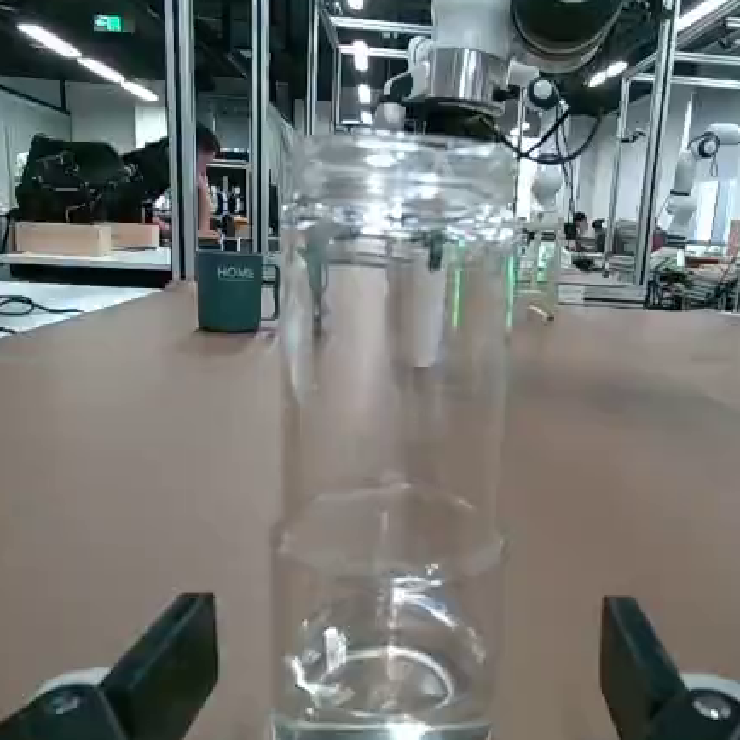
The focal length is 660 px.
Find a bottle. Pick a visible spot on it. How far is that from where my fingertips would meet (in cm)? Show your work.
Where the fingertips would meet: at (412, 604), depth ≈ 15.6 cm
Bottle: at (398, 222), depth ≈ 14.0 cm
Forward = object depth - fingertip depth = 14.0 - 15.6 = -1.6 cm
Right of the fingertips ≈ -0.2 cm
Down from the fingertips ≈ -8.6 cm
Total distance = √(forward² + right² + down²) = √((-1.6)² + (-0.2)² + (-8.6)²) = 8.7 cm
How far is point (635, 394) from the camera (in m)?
0.64
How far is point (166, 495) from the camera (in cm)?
35.0
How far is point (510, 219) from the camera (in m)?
0.15
